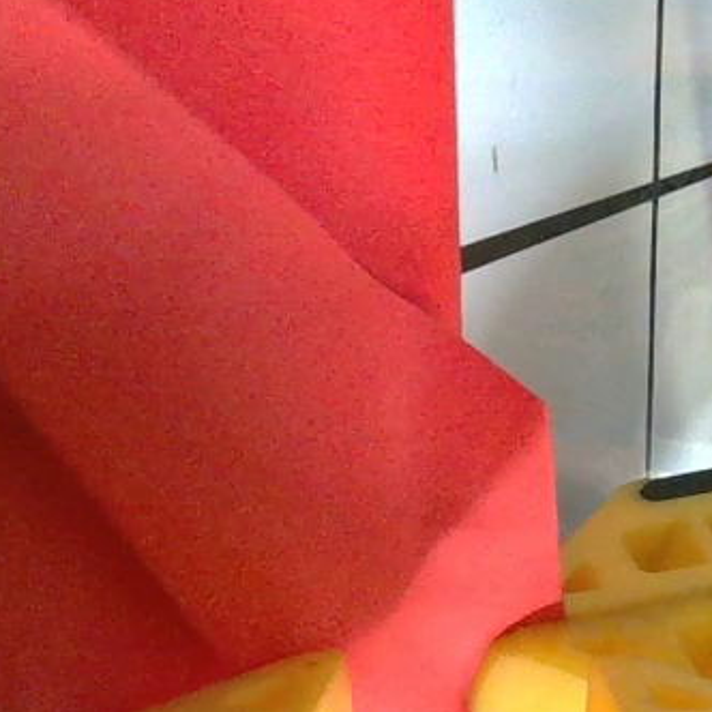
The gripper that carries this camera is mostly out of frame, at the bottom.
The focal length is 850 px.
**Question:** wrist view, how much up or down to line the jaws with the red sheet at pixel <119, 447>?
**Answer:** Up 1.4 inches

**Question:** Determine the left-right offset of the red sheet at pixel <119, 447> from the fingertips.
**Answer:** Left 1.2 inches

